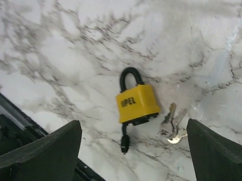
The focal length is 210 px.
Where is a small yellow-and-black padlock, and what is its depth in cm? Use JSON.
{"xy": [137, 103], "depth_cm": 22.6}
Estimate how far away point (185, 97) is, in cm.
22.6
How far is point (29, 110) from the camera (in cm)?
39.5
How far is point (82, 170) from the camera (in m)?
0.336
